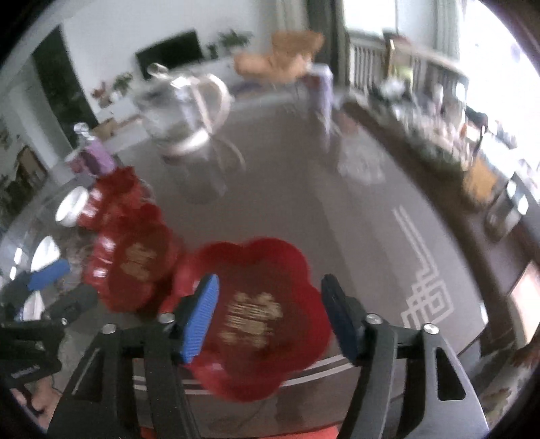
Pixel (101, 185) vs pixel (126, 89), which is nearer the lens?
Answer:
Pixel (101, 185)
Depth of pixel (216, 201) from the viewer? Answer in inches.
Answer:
Roughly 13.4 inches
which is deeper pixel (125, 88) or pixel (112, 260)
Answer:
Pixel (125, 88)
